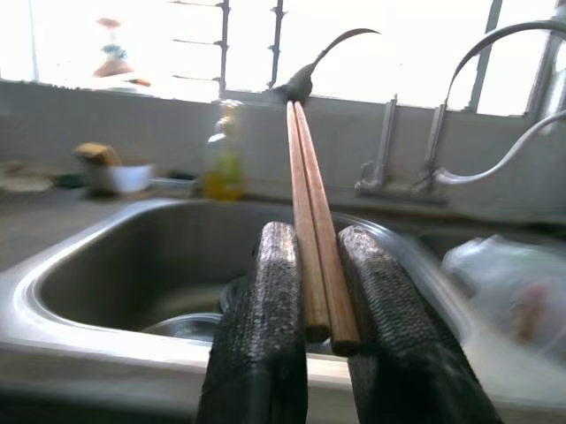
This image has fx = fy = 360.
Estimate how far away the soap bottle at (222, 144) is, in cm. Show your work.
Actual size ≈ 20.8 cm
Endpoints: (222, 101), (222, 200)
Size in pixels = 200 − 101 = 99 px
Distance = focal length × actual size ÷ size in pixels = 360 × 20.8 ÷ 99 = 75.6 cm
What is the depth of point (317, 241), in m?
0.10
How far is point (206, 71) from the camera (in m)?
0.85
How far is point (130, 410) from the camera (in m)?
0.22
